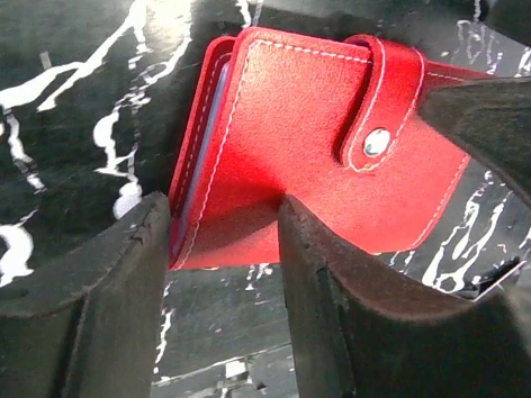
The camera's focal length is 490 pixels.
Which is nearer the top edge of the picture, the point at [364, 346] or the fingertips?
the fingertips
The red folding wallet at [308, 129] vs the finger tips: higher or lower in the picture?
higher
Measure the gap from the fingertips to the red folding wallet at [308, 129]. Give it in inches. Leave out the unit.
1.4
